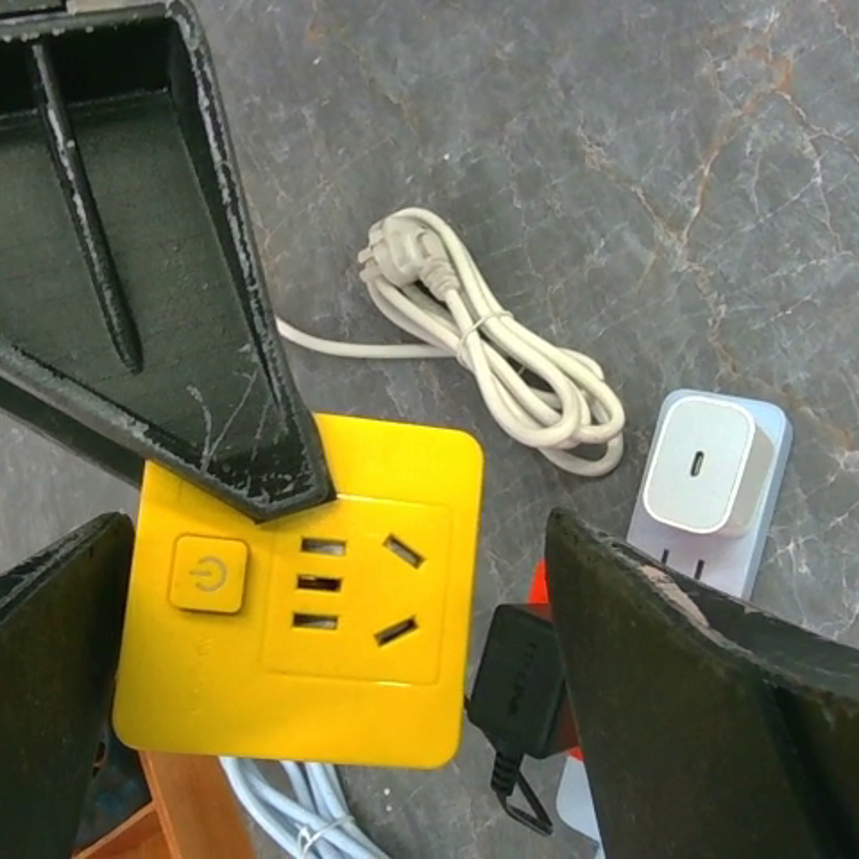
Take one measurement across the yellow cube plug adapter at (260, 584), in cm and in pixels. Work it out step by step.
Actual size ≈ 5.7 cm
Endpoints: (132, 573), (469, 602)
Size in the image = √((469 − 132)² + (602 − 573)²) = 338 px
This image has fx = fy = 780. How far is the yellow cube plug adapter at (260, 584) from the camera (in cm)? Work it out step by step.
Distance from the camera = focal length × actual size / size in the image = 780 × 5.7 / 338 = 13.2 cm
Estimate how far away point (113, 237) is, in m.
0.122
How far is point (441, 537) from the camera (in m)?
0.135
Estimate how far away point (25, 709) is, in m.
0.097
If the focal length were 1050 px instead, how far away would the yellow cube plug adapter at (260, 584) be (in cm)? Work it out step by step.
Distance from the camera = focal length × actual size / size in the image = 1050 × 5.7 / 338 = 17.7 cm
